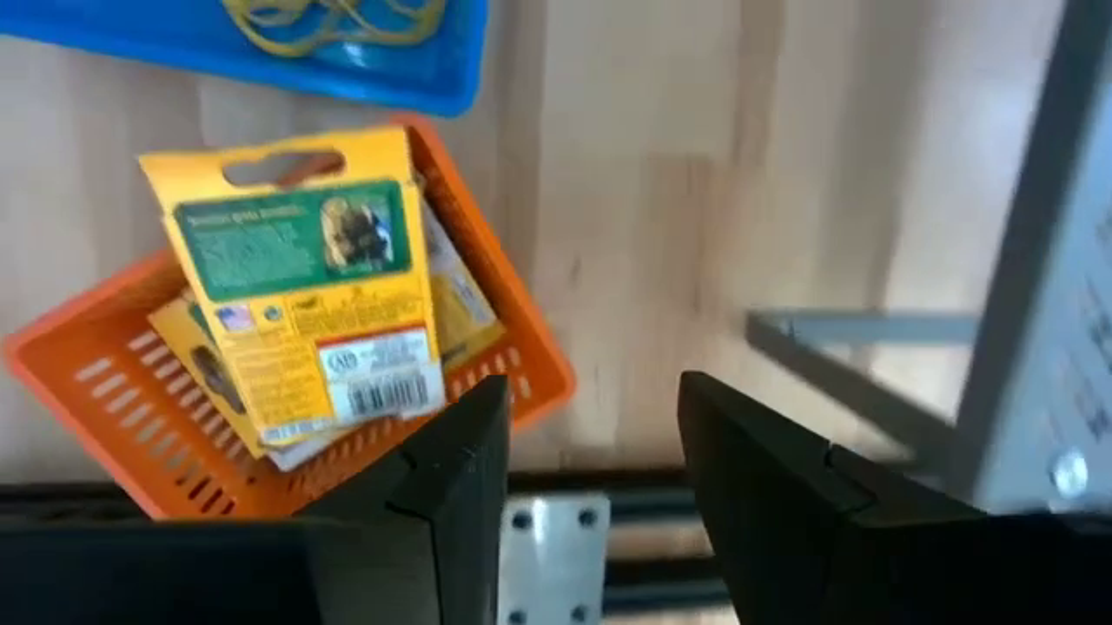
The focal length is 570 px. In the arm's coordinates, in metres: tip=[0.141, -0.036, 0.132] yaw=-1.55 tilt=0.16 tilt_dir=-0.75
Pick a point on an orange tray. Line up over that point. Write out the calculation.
Orange tray: pixel (160, 450)
Where the gripper would land: (541, 275)
Error right in the image ≈ -0.141 m
Error up in the image ≈ -0.053 m
Image right, in the arm's axes = (cos(yaw), sin(yaw)) = (cos(-1.55), sin(-1.55)) = (0.021, -1.000)
Image up, in the arm's axes = (-sin(yaw), cos(yaw)) = (1.000, 0.021)
Move = error right · image right + error up · image up = -0.141 · (0.021, -1.000) + (-0.053) · (1.000, 0.021) = (-0.056, 0.140) m
Goal = tip + move = (0.141, -0.036) + (-0.056, 0.140) = (0.085, 0.104) m
Distance to move = √((-0.056)² + 0.140²) = 0.151 m
Lined up to begin with (within 0.02 m)? 0.151 ≥ 0.02, so no
